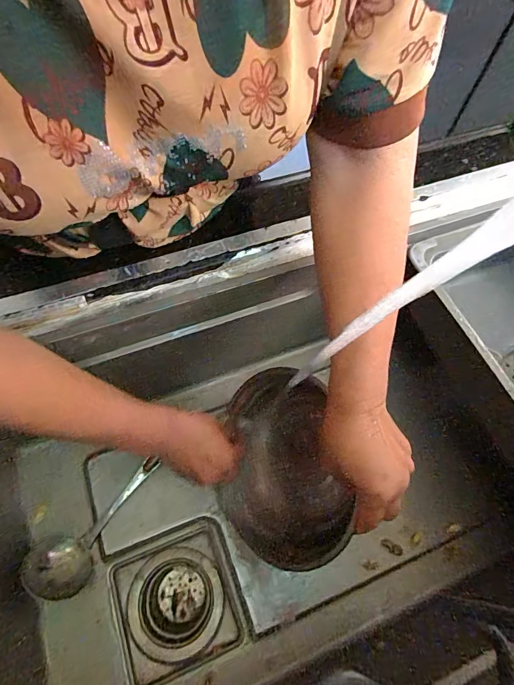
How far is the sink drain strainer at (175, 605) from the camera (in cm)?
44.4
